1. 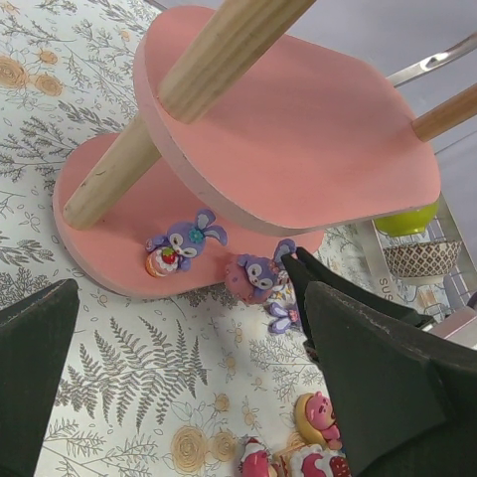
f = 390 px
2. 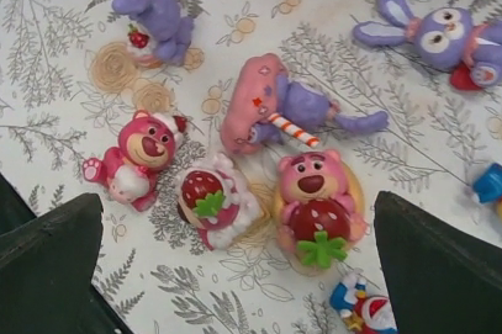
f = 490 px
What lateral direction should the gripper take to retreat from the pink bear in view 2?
Right.
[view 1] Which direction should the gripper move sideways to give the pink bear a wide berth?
Left.
